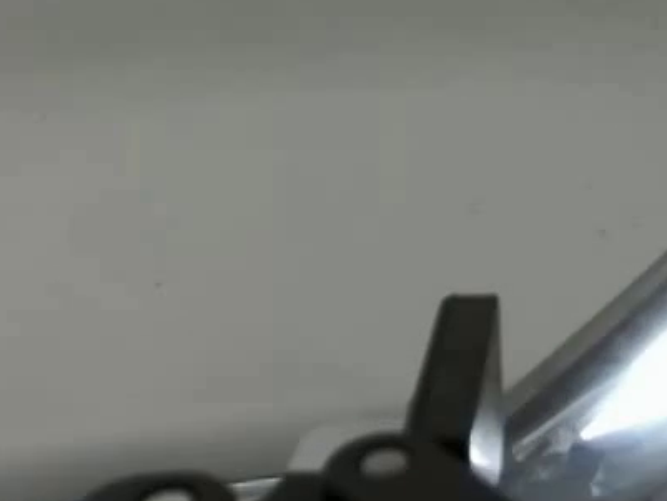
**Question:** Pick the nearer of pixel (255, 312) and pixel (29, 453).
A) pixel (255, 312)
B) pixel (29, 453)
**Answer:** B

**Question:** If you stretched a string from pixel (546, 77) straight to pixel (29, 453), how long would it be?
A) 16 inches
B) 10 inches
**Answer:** B

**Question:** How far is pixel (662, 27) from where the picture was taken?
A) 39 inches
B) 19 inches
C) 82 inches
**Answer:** B

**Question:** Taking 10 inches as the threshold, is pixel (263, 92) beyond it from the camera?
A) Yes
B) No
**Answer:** A

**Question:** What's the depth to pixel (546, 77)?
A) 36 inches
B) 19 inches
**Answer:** B

